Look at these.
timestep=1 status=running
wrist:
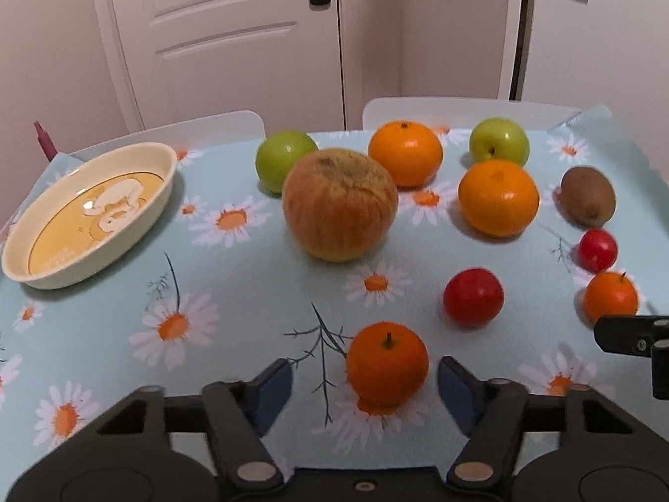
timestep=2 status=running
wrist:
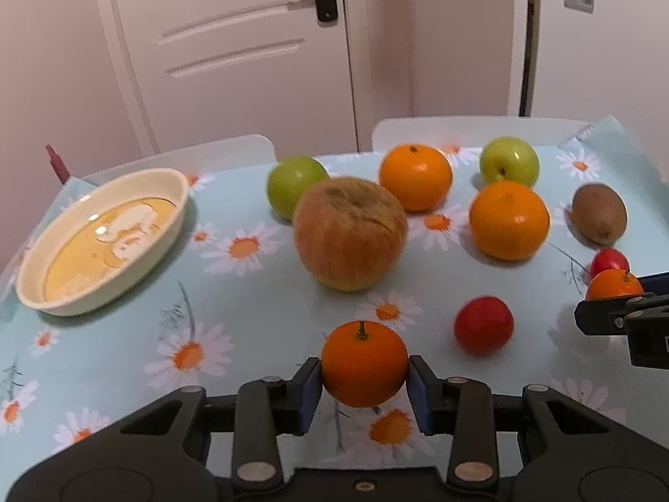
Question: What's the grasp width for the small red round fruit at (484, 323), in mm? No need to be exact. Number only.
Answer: 34

